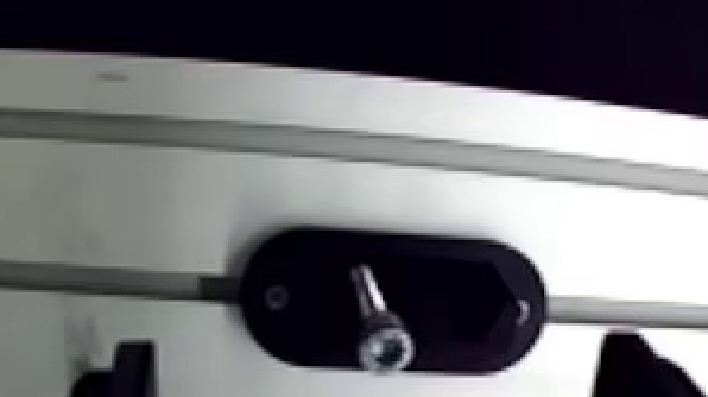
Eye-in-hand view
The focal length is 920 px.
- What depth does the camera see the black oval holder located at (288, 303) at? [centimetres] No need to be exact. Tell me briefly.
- About 29cm from the camera.
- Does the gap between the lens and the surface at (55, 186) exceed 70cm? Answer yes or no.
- No
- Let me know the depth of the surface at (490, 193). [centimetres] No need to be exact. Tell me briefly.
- Around 31cm.
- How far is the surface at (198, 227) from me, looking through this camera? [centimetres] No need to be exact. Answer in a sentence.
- I'd estimate 29cm.
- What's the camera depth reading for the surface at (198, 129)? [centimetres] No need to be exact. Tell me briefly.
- Close to 29cm.
